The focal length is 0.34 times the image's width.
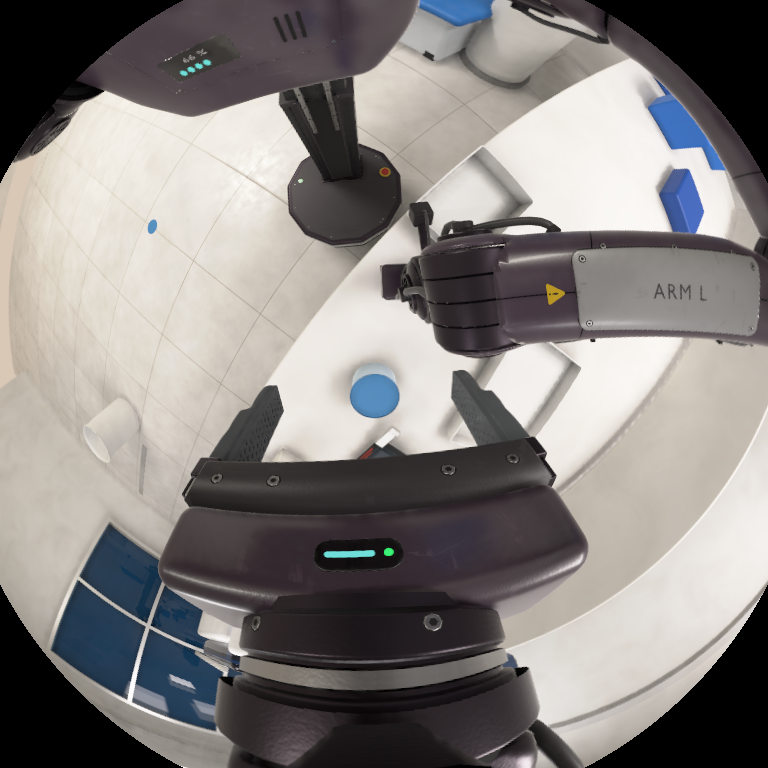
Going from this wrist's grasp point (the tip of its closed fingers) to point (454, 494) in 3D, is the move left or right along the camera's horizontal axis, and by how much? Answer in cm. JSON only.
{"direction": "right", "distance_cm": 3.0}

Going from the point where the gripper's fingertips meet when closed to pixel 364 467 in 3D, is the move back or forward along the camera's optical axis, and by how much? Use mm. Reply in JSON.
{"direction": "back", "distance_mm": 91}

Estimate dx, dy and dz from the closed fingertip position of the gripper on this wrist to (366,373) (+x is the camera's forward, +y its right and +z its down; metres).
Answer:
(0.372, -0.024, -0.026)

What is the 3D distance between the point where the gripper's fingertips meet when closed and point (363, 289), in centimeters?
40.3

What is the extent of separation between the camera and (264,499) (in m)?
0.061

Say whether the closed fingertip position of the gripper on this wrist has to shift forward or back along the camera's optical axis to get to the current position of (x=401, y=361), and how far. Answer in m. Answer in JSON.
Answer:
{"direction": "forward", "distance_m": 0.425}

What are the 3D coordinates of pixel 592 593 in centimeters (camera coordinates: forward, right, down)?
(46.6, 69.9, 70.2)

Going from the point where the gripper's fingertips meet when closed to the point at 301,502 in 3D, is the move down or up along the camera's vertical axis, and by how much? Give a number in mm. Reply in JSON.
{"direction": "down", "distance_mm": 26}

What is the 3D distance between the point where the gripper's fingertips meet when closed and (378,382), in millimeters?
366

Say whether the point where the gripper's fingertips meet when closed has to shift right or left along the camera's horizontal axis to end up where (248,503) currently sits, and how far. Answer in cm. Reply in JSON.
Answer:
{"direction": "left", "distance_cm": 2.5}

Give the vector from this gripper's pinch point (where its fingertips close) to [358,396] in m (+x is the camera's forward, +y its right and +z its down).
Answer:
(0.378, -0.041, 0.021)

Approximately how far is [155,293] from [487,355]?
2.040 metres

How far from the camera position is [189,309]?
1314 millimetres

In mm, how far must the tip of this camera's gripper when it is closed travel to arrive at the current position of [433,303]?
73

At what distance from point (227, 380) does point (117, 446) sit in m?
1.350

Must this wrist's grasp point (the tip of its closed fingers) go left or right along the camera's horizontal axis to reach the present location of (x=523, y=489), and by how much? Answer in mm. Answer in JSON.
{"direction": "right", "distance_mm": 50}

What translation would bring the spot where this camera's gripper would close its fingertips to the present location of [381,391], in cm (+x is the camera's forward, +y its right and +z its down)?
(37.6, 0.7, 1.1)

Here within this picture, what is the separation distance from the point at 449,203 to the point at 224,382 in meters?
1.700

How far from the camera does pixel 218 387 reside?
1571 millimetres

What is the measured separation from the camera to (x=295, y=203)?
917mm
